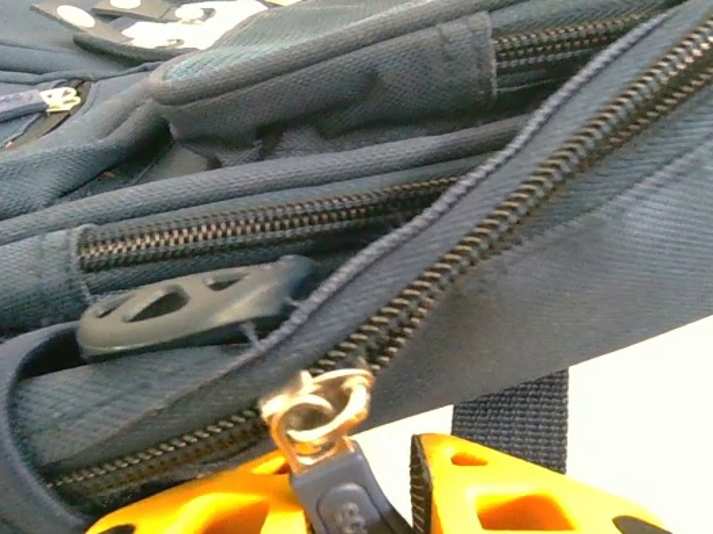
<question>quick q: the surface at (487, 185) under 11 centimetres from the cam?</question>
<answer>Yes.</answer>
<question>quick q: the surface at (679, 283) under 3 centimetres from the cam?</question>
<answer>No.</answer>
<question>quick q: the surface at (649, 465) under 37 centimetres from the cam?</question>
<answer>Yes.</answer>
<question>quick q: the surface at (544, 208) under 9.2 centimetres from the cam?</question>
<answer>Yes.</answer>
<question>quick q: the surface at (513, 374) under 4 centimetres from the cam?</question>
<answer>No.</answer>
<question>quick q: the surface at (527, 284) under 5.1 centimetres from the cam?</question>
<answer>No.</answer>
